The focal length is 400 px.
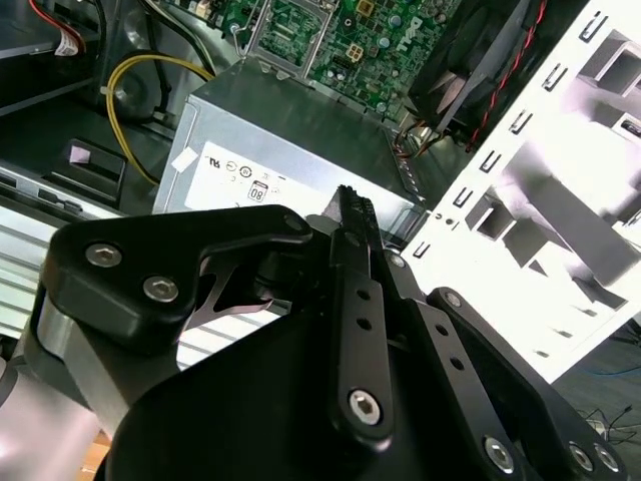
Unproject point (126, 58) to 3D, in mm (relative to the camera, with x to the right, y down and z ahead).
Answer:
(-133, -124, 271)

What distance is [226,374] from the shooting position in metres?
0.067

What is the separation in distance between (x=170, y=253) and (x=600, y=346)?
79.85 inches

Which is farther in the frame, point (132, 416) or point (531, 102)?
point (531, 102)

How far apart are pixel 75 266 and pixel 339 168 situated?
16.0cm

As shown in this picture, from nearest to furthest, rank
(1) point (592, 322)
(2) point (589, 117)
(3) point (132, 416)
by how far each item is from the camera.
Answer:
(3) point (132, 416) → (2) point (589, 117) → (1) point (592, 322)

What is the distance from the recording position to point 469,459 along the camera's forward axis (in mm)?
62

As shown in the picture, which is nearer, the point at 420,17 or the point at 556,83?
the point at 556,83

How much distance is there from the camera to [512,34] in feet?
0.576

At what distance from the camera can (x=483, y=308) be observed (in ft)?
1.533

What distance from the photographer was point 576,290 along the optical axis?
1.468 feet

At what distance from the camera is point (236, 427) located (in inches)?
2.34

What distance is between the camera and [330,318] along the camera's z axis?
0.277 ft

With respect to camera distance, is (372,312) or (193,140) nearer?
(372,312)

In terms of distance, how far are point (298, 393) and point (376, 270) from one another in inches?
2.32

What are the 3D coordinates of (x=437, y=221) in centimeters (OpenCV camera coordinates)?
(6.3, -0.9, 21.3)

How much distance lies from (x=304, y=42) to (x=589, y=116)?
0.253 meters

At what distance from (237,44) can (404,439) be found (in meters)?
0.305

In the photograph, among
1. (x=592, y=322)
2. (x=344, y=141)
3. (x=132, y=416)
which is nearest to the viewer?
(x=132, y=416)

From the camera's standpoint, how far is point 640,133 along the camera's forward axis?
12.66 inches

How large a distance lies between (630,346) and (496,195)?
1.762 metres

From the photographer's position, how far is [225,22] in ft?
1.000

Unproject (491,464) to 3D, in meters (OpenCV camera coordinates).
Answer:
(0.026, 0.035, 0.060)
